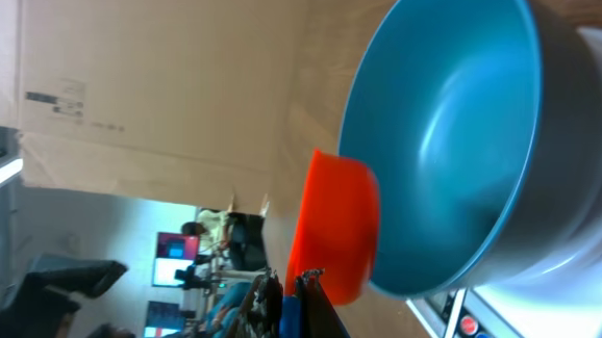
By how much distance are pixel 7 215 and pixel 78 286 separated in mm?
3912

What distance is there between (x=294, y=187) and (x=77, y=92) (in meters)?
0.608

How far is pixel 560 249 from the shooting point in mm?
152

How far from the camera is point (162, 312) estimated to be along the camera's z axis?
3.257 m

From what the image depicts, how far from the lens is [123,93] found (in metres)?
0.871

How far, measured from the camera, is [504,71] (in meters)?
0.194

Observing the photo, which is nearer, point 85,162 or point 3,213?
point 85,162

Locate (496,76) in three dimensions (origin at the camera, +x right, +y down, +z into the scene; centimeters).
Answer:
(11.5, -5.5, 20.0)

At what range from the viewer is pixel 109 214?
3.253 meters

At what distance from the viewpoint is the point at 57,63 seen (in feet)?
2.680

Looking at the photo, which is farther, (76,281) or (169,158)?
(169,158)

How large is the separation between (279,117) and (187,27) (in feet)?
1.090

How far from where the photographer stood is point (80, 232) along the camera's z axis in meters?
3.252

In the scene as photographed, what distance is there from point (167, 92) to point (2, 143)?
314.4 cm

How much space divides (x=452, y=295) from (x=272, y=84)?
2.616ft

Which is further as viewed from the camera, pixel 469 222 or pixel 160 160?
pixel 160 160

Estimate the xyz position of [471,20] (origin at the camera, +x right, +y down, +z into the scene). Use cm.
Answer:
(9.6, -8.4, 19.1)

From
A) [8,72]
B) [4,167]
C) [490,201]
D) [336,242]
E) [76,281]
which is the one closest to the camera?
[336,242]

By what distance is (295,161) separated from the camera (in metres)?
0.796

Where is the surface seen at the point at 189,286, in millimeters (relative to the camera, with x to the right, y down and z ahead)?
(-973, 1022, 2913)

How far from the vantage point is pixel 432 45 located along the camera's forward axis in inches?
8.63

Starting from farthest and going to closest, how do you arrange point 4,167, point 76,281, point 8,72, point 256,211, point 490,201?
point 4,167, point 256,211, point 8,72, point 76,281, point 490,201

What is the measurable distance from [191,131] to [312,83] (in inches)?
15.56
